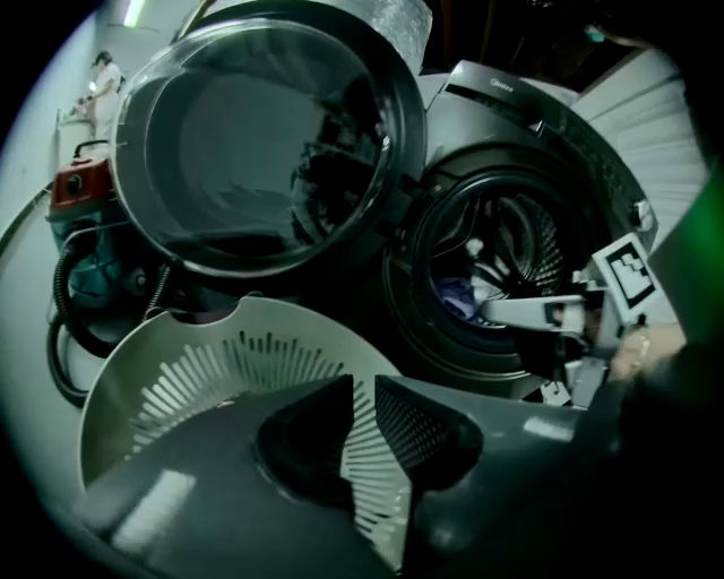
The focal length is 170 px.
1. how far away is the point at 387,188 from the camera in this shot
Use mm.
Roughly 227 mm from the viewpoint.
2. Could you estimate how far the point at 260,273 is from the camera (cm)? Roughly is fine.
Approximately 17 cm.
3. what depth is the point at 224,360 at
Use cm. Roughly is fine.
Its depth is about 22 cm.
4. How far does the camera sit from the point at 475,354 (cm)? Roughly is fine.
It's 34 cm away.
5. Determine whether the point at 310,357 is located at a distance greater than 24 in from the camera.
no
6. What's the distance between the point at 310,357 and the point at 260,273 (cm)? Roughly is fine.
roughly 16 cm
